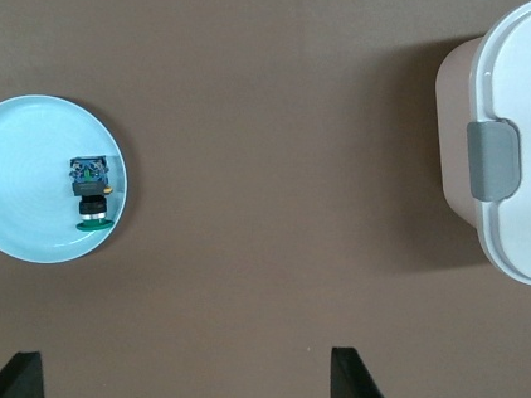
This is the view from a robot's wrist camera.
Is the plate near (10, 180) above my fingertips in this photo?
yes
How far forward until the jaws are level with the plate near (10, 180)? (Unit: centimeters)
37.7 cm
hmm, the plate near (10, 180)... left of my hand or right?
left
